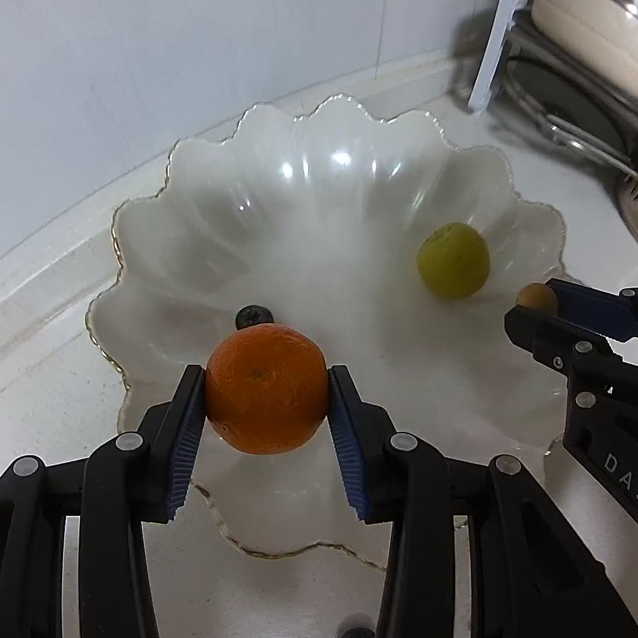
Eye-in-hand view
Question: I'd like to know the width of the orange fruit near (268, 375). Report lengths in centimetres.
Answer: Roughly 3.8 centimetres

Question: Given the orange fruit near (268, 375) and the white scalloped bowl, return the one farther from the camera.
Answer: The white scalloped bowl

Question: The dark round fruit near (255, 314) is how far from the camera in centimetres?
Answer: Roughly 21.0 centimetres

